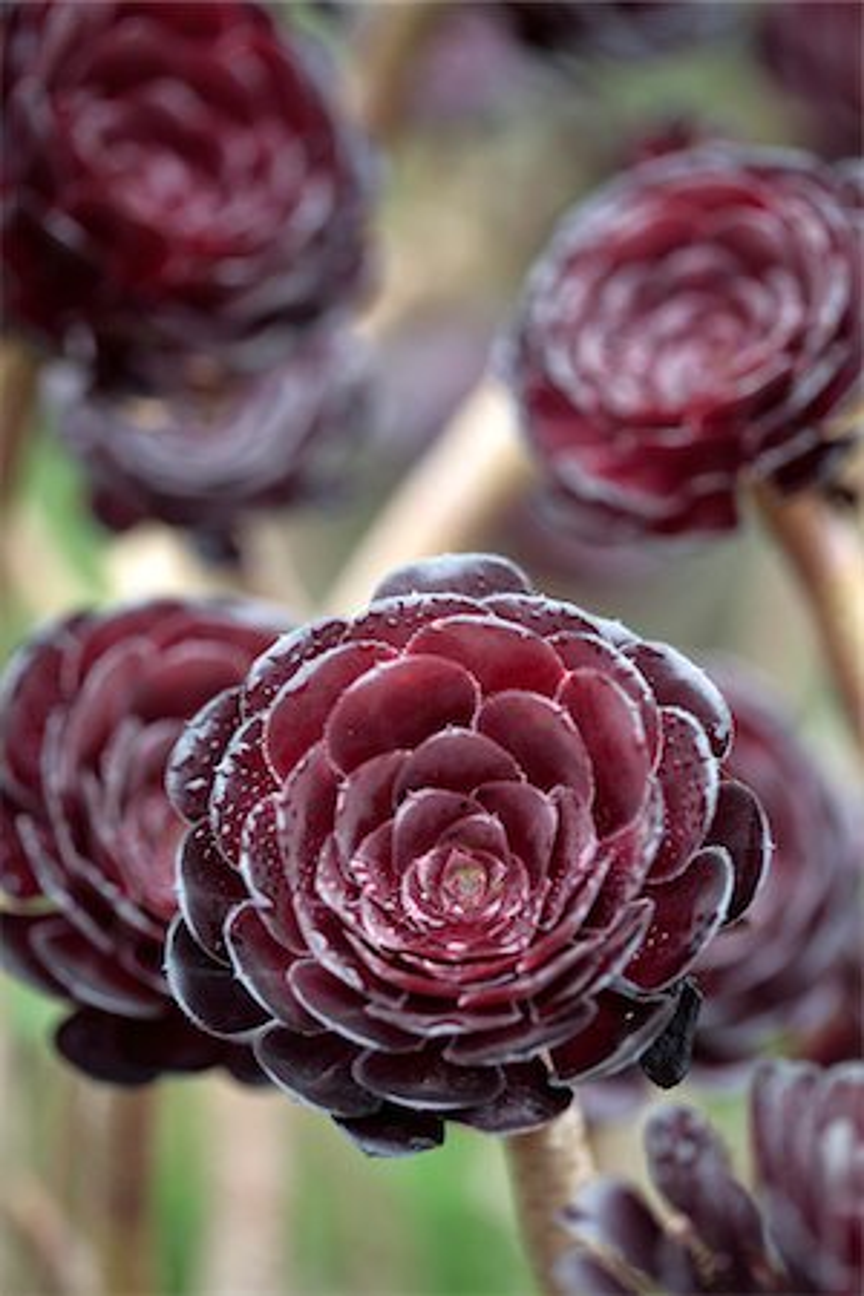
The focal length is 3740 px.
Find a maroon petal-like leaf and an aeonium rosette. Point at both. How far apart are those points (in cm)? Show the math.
Maroon petal-like leaf: pixel (684, 790), depth ~ 91.5 cm
Aeonium rosette: pixel (456, 856), depth ~ 92.1 cm
Difference across the image ~ 5.8 cm
Depth difference = 92.1 - 91.5 = 0.6 cm
Distance = sqrt(difference across the image**2 + depth difference**2) = sqrt(5.8**2 + 0.6**2) = 5.8 cm
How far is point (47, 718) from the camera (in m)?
1.100
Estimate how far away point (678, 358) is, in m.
1.232
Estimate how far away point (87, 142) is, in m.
1.300
